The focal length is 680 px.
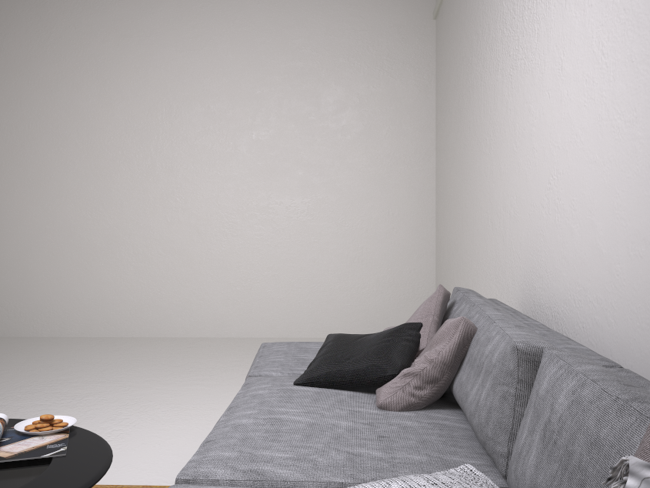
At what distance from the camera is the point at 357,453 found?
68.9 inches

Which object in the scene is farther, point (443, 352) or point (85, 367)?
point (85, 367)

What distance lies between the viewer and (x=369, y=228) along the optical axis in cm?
631

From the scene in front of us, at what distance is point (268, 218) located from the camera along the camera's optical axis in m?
6.36

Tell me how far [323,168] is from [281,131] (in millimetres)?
516

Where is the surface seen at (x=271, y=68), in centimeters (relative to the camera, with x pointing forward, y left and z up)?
(632, 49, 162)

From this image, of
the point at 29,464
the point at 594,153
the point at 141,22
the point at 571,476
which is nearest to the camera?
the point at 571,476

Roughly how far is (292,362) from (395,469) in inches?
46.6

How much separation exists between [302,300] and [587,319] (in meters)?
4.38

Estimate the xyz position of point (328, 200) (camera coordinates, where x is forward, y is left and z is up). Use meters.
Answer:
(6.32, -0.03, 0.40)

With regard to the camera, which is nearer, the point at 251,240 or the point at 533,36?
the point at 533,36

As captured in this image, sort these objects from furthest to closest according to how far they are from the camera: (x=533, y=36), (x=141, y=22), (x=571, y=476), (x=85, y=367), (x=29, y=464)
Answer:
(x=141, y=22)
(x=85, y=367)
(x=533, y=36)
(x=29, y=464)
(x=571, y=476)

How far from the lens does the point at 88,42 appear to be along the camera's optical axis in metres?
6.40

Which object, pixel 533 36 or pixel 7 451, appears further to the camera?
pixel 533 36

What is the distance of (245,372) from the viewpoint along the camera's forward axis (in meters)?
4.83

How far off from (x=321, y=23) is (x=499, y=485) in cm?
537

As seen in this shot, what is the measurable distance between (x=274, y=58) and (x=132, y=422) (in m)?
3.82

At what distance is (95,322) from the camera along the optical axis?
21.2 feet

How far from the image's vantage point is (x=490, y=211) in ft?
12.0

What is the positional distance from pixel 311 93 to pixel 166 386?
3.12m

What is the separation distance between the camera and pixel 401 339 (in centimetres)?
246

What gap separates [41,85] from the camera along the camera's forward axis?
21.1 feet

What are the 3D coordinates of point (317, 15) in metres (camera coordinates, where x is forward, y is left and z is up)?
(6.29, 0.07, 2.10)
